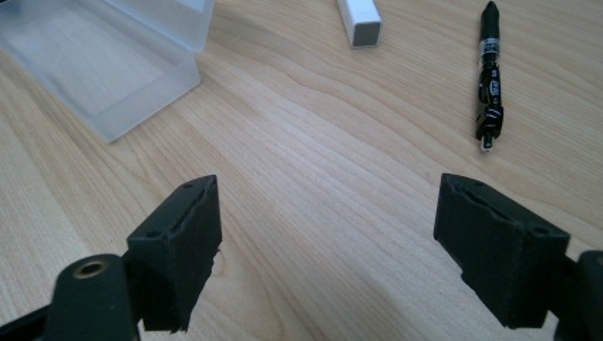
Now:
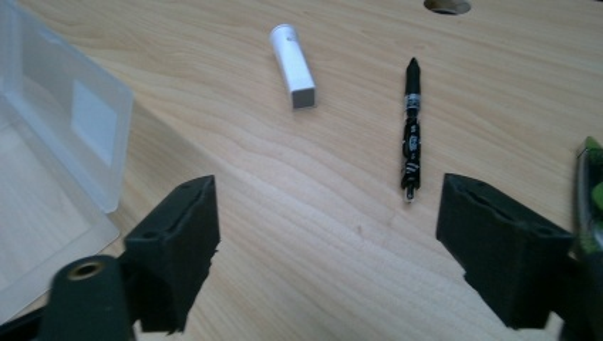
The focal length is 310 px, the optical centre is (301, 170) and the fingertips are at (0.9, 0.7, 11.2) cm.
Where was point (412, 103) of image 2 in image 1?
[491, 47]
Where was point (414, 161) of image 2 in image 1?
[496, 106]
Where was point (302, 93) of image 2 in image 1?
[366, 27]
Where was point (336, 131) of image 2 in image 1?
[400, 73]
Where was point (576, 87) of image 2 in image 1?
out of view
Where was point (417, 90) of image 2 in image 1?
[496, 34]
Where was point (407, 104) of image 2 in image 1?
[484, 49]
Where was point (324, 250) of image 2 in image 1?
[390, 194]
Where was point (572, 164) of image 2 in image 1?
out of view
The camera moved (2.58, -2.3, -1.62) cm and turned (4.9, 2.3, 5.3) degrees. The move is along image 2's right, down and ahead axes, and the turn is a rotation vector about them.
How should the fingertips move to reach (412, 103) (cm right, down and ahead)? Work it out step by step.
Same point in image 1: (491, 47)
Lens distortion: small
Without the rotation = (491, 47) rotated by (-4.9, -2.3, -5.3) degrees = (459, 64)
Parallax in x = 459 - 412 = 47 px
Pixels from centre = 459 - 301 = 158 px
Depth = (focal length · move right - pixels from centre · move ahead) / parallax = (310 · 2.58 - 158 · (-1.62)) / 47 = (799.8 - (-255.96)) / 47 = 1055.76 / 47 = 22.5 cm
Right of the camera = (x - centre x) · depth / focal length = (412 - 301) · 22.5 / 310 = 8.1 cm
Down from the camera = (y - centre y) · depth / focal length = (103 - 170) · 22.5 / 310 = -4.9 cm
From the fingertips = (right, down, depth) - fingertips = (8.1, -4.9, 22.5) - (0.9, 0.7, 11.2) = (7.2, -5.6, 11.3) cm
Would closing now pinch that exact spot? no
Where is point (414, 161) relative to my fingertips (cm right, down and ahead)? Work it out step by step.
Same point in image 1: (496, 106)
Lens distortion: small
Without the rotation = (496, 106) rotated by (-4.9, -2.3, -5.3) degrees = (471, 118)
Parallax in x = 471 - 414 = 57 px
Pixels from centre = 471 - 301 = 170 px
Depth = (focal length · move right - pixels from centre · move ahead) / parallax = (310 · 2.58 - 170 · (-1.62)) / 57 = (799.8 - (-275.4)) / 57 = 1075.2 / 57 = 18.9 cm
Right of the camera = (x - centre x) · depth / focal length = (414 - 301) · 18.9 / 310 = 6.9 cm
Down from the camera = (y - centre y) · depth / focal length = (161 - 170) · 18.9 / 310 = -0.5 cm
From the fingertips = (right, down, depth) - fingertips = (6.9, -0.5, 18.9) - (0.9, 0.7, 11.2) = (6.0, -1.2, 7.7) cm
Would closing now pinch that exact spot? no
